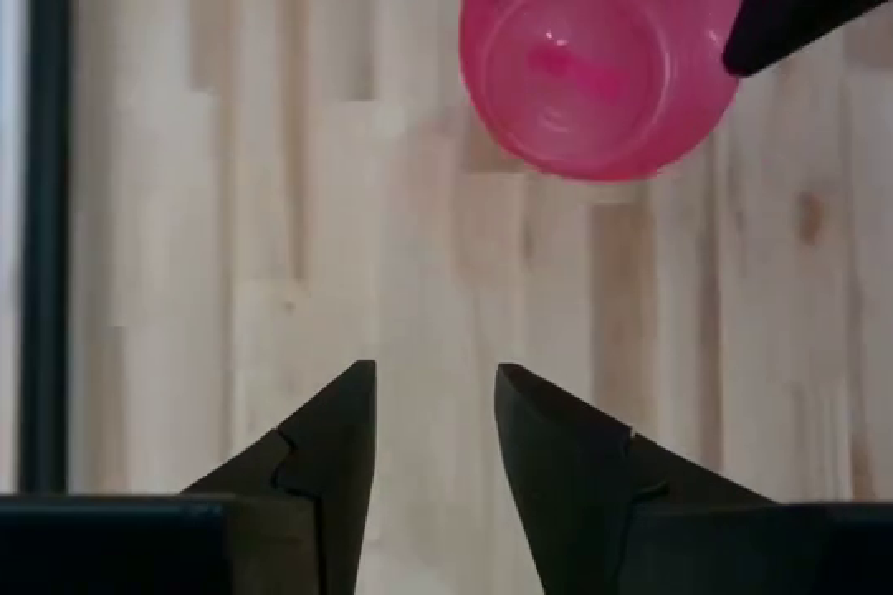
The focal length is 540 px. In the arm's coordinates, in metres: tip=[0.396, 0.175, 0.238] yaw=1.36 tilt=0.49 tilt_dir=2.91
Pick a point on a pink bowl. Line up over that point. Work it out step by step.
Pink bowl: at (635, 68)
Spot straight below the gripper: (411, 387)
Error right in the picture ≈ 0.104 m
Error up in the picture ≈ 0.149 m
Picture right, in the arm's axes = (cos(yaw), sin(yaw)) = (cos(1.36), sin(1.36)) = (0.209, 0.978)
Picture up, in the arm's axes = (-sin(yaw), cos(yaw)) = (-0.978, 0.209)
Move = error right · picture right + error up · picture up = 0.104 · (0.209, 0.978) + 0.149 · (-0.978, 0.209) = (-0.124, 0.133) m
Goal = tip + move = (0.396, 0.175) + (-0.124, 0.133) = (0.272, 0.308) m
Distance to move = √((-0.124)² + 0.133²) = 0.182 m
Already lined up (within 0.02 m)? 0.182 ≥ 0.02, so no
